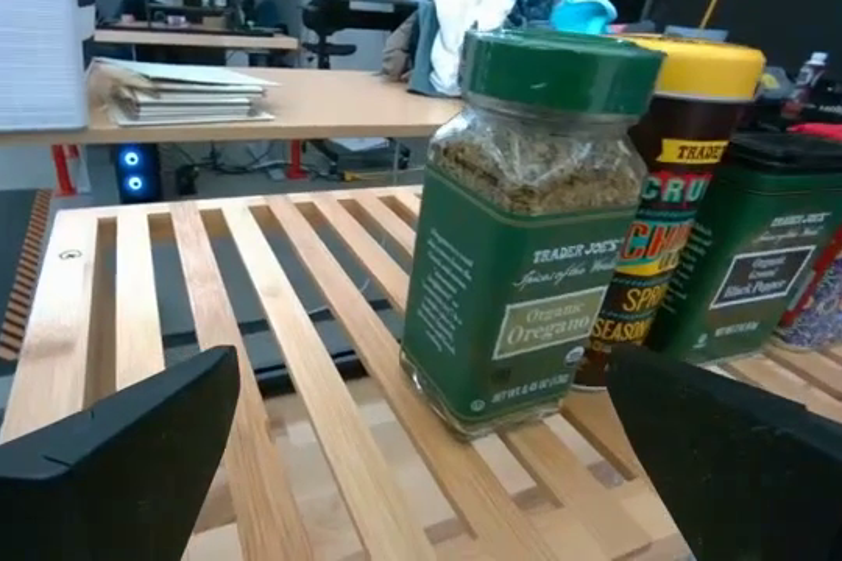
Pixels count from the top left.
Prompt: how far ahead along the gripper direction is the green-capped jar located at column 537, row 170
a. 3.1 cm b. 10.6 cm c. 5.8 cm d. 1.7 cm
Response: d

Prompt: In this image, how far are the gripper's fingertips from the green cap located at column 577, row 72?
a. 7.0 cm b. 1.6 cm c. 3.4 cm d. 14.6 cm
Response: a

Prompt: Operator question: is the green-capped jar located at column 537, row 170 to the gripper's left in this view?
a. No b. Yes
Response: a

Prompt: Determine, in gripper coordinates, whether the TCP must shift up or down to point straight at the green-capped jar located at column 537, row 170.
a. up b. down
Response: a

